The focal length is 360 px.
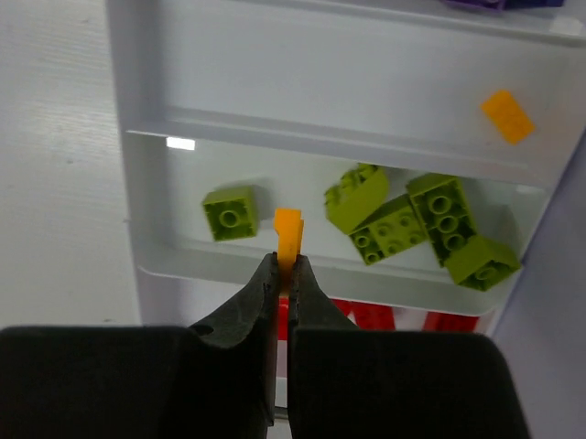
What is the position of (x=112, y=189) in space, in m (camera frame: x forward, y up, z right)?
(0.273, 0.022, -0.144)

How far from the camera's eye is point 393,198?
10.08 inches

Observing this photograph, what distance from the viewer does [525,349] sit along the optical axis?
223 mm

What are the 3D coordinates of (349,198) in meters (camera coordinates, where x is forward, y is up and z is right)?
(0.227, 0.012, 0.031)

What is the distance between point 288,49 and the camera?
0.219 m

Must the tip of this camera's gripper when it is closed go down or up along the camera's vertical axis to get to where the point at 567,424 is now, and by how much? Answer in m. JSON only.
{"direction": "down", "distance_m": 0.088}

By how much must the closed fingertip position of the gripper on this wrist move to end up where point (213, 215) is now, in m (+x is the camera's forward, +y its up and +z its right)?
(0.102, 0.020, -0.055)

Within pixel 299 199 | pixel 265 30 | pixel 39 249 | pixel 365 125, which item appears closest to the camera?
pixel 265 30

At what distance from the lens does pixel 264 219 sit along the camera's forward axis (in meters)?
0.273

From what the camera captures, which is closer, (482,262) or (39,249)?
(482,262)

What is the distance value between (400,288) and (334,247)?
59mm

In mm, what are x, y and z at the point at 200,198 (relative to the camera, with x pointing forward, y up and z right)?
(267, 15, -74)

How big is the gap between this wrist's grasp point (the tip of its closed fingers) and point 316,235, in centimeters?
12.9

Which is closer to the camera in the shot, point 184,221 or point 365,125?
point 365,125

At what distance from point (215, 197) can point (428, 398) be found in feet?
0.758

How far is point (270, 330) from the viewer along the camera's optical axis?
0.083 meters

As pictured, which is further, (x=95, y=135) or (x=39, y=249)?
(x=39, y=249)

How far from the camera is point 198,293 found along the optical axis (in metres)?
0.312

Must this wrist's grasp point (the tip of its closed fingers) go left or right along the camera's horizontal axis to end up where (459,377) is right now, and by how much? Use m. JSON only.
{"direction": "right", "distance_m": 0.019}

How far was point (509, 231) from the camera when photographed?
247 mm

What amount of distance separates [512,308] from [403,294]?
7.2cm

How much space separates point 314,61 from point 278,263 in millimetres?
145

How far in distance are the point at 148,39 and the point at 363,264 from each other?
0.708 feet

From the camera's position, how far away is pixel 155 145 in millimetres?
248

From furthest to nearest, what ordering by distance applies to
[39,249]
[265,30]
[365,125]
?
[39,249], [365,125], [265,30]

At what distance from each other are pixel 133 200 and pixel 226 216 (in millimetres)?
62

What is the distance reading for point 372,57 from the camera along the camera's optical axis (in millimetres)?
217
